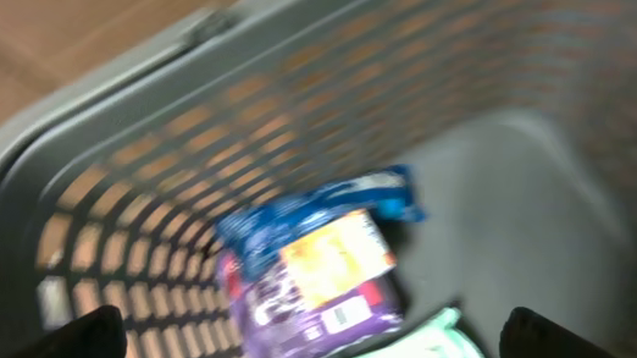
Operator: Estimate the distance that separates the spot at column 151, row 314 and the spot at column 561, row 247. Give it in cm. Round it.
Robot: 35 cm
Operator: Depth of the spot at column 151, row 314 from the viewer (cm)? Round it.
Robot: 27 cm
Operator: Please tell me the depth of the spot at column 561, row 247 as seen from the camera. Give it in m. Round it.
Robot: 0.36 m
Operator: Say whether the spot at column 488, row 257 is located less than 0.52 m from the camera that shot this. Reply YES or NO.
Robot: YES
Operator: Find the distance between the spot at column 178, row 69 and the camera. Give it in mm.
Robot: 180 mm
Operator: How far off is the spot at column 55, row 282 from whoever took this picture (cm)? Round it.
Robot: 20 cm
